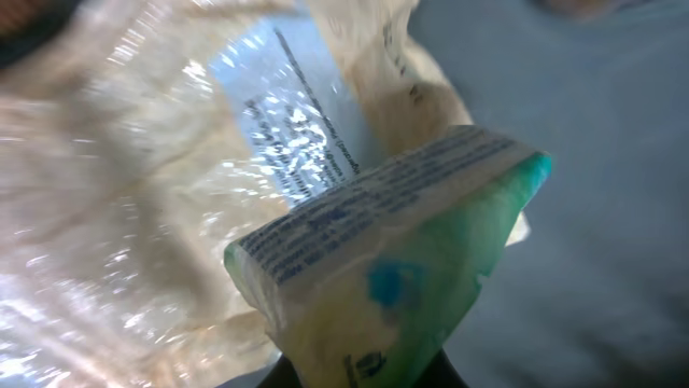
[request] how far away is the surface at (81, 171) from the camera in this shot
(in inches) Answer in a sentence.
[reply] I'd estimate 4.4 inches.
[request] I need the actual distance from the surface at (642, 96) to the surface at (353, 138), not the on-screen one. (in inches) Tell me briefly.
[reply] Straight line: 4.0 inches.
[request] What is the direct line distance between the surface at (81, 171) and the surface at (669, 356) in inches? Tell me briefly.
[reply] Roughly 9.4 inches in a straight line.
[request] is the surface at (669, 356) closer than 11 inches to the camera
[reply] yes
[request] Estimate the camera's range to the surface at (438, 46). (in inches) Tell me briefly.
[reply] About 4.6 inches.
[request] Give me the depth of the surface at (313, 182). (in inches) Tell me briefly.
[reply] 4.8 inches, roughly.
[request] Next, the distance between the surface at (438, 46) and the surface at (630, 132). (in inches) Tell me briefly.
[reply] approx 3.0 inches
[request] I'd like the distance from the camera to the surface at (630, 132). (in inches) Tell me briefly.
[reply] Maybe 4.9 inches.
